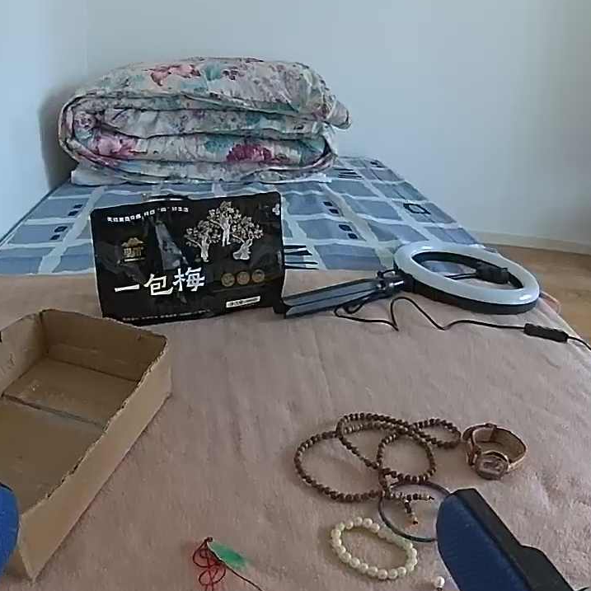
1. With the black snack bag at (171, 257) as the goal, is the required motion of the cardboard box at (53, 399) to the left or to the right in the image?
right
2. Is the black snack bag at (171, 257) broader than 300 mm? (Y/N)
N
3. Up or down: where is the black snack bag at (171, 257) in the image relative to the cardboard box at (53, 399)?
up
